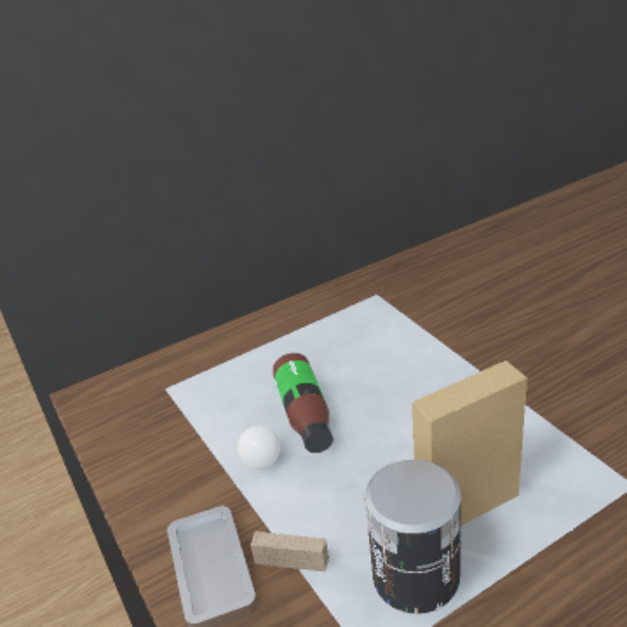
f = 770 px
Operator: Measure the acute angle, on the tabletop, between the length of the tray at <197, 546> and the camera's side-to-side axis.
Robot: 72°.
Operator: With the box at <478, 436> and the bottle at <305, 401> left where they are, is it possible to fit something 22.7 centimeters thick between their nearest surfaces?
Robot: No.
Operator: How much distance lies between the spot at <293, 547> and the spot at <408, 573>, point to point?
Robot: 11.3 centimeters.
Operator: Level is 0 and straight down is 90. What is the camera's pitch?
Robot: 35°.
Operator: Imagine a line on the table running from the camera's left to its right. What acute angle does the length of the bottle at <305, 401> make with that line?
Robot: 76°.
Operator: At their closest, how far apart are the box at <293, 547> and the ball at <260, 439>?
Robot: 8.8 centimeters.
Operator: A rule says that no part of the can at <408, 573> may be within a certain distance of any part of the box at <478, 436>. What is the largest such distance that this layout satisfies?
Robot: 0.5 centimeters.
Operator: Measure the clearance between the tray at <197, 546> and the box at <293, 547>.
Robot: 0.8 centimeters.
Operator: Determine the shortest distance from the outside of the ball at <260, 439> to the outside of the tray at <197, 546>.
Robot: 5.3 centimeters.
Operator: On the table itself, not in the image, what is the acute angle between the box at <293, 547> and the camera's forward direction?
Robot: 73°.
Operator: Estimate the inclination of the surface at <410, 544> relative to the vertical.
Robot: 0°.
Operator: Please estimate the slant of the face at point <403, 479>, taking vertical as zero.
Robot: 90°.
